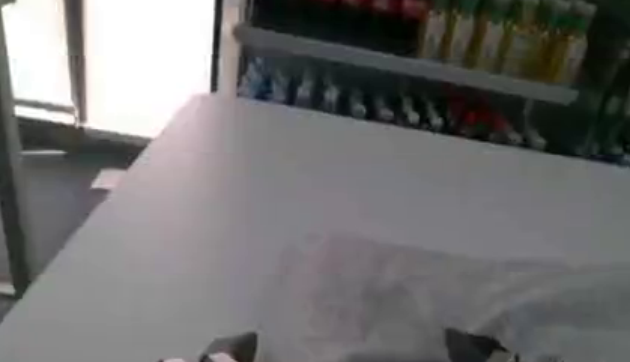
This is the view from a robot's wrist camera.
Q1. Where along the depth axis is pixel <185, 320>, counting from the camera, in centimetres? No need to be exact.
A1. 24 centimetres

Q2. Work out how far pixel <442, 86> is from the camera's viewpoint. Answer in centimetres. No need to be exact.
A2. 150 centimetres

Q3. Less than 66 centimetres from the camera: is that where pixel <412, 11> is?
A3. no

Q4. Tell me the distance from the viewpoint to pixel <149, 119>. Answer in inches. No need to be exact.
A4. 81 inches

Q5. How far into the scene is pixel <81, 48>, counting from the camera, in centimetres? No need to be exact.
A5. 189 centimetres

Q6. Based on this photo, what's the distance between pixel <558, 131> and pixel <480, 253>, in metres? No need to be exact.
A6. 1.16 metres

